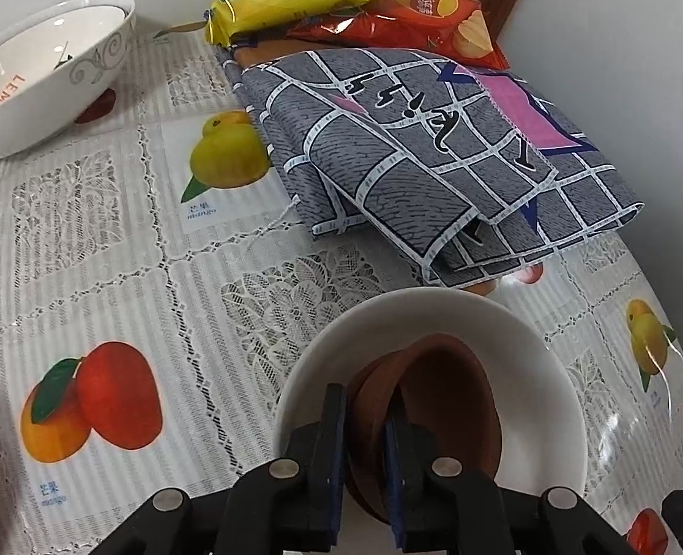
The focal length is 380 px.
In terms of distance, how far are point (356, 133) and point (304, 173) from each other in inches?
1.54

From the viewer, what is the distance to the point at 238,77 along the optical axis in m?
0.261

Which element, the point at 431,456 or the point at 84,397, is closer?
the point at 431,456

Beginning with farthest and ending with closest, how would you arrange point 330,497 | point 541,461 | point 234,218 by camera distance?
1. point 234,218
2. point 541,461
3. point 330,497

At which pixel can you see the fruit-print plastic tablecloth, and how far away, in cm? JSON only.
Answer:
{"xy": [81, 218], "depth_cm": 18.5}

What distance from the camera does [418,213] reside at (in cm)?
14.8

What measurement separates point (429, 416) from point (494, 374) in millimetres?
43

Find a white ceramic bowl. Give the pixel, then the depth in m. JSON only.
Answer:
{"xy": [540, 365], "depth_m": 0.137}

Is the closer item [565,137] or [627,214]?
[627,214]

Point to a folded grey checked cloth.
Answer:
(429, 163)

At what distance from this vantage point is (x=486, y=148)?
0.240m

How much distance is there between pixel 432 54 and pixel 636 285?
0.845 feet

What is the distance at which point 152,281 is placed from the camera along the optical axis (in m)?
0.177

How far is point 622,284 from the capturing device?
247mm

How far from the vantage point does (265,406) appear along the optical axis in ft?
0.524

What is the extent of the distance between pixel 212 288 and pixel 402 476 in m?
0.141

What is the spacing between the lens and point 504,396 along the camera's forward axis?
14.5 cm

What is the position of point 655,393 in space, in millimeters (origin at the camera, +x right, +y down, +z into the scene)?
(240, 85, 204)

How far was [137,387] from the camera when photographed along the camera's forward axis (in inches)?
5.93

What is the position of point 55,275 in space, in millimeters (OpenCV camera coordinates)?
(-159, -4, 165)

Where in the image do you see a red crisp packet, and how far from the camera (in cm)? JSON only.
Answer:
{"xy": [417, 22], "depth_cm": 27.6}
